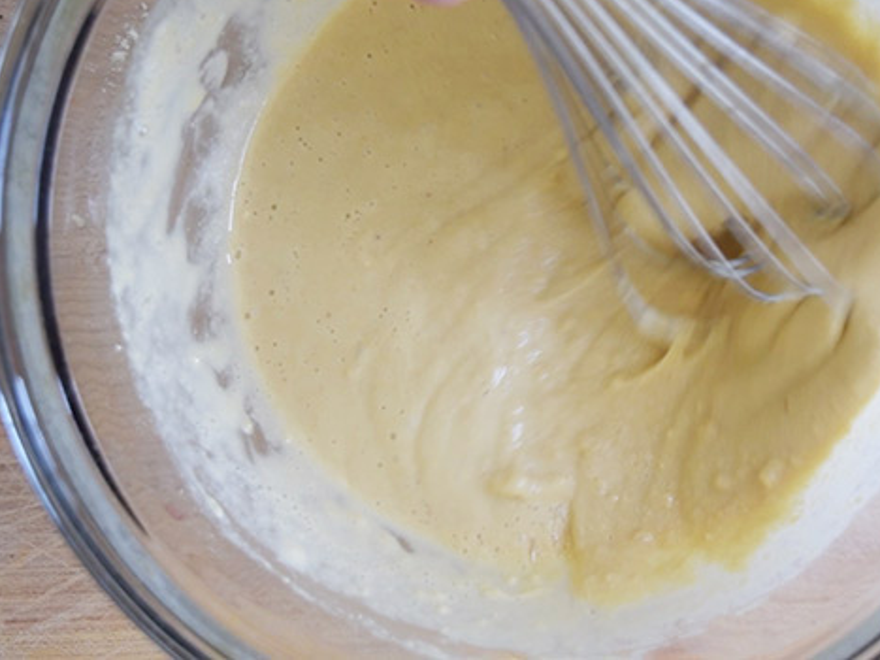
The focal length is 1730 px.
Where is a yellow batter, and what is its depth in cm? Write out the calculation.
Pixel: (532, 317)
Edge pixels: (238, 187), (848, 419)
Size in pixels = √((848 − 238)² + (419 − 187)²) = 653 px
True size ≈ 13.5 cm
Distance = focal length × true size / size in pixels = 1730 × 13.5 / 653 = 35.8 cm
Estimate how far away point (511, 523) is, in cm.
35.8
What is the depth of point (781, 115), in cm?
34.7
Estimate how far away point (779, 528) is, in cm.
34.1
